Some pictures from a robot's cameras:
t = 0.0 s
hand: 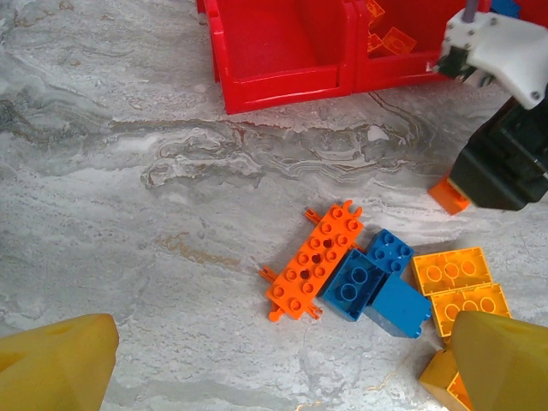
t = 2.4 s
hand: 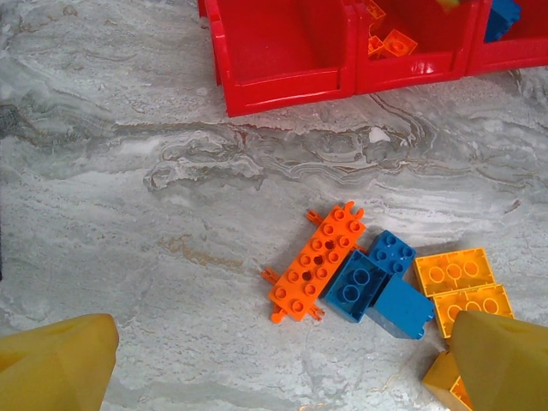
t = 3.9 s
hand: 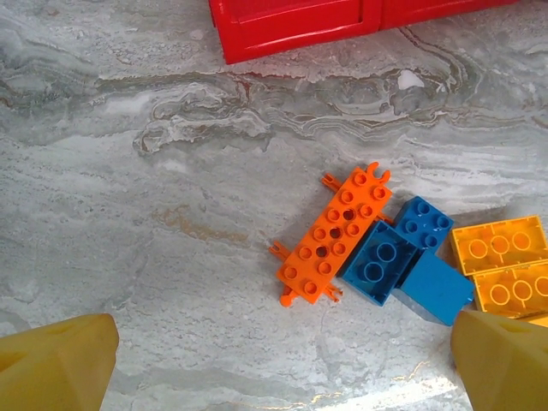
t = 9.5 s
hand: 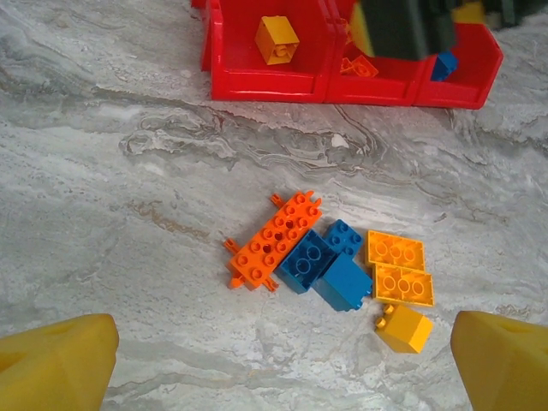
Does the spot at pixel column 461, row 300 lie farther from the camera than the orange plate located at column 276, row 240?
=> Yes
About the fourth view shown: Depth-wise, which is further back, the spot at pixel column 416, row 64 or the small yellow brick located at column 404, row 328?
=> Between the spot at pixel column 416, row 64 and the small yellow brick located at column 404, row 328, the more distant from the lens is the spot at pixel column 416, row 64.
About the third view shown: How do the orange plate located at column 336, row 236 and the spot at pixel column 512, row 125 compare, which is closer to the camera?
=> Of the orange plate located at column 336, row 236 and the spot at pixel column 512, row 125, the camera is closer to the orange plate located at column 336, row 236.
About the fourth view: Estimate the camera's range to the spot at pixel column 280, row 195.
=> The spot at pixel column 280, row 195 has a depth from the camera of 13.0 inches.
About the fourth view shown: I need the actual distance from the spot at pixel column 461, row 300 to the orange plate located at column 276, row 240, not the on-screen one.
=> The distance from the spot at pixel column 461, row 300 to the orange plate located at column 276, row 240 is 8.6 inches.
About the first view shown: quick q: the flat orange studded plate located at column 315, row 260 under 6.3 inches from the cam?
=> No
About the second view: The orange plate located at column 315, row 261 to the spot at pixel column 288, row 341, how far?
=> Between the orange plate located at column 315, row 261 and the spot at pixel column 288, row 341, the distance is 2.6 inches.
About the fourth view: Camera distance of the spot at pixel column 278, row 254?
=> The depth of the spot at pixel column 278, row 254 is 11.3 inches.
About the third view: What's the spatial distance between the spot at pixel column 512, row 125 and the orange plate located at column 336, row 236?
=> The spot at pixel column 512, row 125 and the orange plate located at column 336, row 236 are 7.0 inches apart.
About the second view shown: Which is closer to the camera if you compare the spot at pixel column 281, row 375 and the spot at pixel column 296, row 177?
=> Of the spot at pixel column 281, row 375 and the spot at pixel column 296, row 177, nearest the camera position is the spot at pixel column 281, row 375.
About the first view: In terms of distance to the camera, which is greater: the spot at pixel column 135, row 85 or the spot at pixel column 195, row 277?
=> In terms of distance to the camera, between the spot at pixel column 135, row 85 and the spot at pixel column 195, row 277 the larger belongs to the spot at pixel column 135, row 85.
